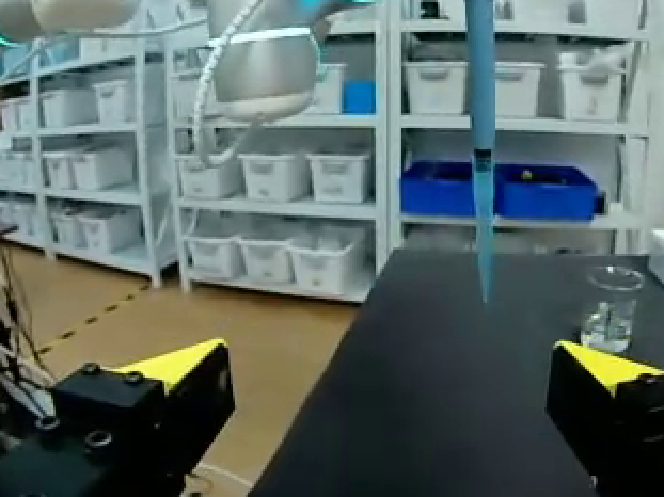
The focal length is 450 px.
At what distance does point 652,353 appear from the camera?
1.290 ft

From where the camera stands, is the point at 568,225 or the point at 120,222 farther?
the point at 120,222

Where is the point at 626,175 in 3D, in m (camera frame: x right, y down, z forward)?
(1.510, -0.340, 1.944)

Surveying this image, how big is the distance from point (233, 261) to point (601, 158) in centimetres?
203.0

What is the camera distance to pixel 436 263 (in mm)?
727

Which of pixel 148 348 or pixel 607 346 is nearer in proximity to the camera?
pixel 607 346

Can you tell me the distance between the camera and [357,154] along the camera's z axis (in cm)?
237.8

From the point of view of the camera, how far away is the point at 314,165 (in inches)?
82.22

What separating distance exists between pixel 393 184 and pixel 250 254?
32.09 inches

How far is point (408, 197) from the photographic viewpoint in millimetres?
1897

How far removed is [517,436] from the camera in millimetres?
326

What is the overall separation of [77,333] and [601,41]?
2.908m

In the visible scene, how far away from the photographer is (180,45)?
6.972 ft

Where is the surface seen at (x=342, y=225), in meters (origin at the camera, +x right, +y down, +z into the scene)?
(0.056, -0.126, 2.410)

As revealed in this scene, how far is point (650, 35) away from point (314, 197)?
1.727m

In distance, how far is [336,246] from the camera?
2.228 meters

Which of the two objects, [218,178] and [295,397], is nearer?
[295,397]

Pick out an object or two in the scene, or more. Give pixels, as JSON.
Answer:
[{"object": "clear beaker", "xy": [613, 303]}]
